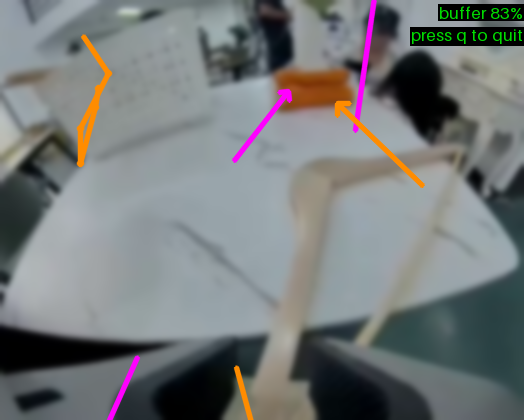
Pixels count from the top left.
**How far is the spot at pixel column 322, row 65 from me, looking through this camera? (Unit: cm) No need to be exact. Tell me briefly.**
I'd say 46 centimeters.

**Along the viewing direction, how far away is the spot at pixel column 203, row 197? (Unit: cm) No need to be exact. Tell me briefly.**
Estimated at 24 centimeters.

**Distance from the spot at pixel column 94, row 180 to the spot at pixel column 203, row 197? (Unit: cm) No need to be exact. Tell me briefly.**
It comes to 29 centimeters.

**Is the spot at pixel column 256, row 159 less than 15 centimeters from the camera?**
No.

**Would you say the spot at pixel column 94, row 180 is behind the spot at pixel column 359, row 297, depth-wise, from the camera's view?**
Yes.

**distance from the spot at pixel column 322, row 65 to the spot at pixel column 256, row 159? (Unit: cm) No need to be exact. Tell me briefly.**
Close to 37 centimeters.

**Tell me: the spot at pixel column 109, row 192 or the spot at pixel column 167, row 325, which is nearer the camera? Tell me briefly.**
The spot at pixel column 167, row 325, by the look of it.

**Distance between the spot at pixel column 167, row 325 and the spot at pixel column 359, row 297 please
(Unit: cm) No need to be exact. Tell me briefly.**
Somewhere around 15 centimeters.

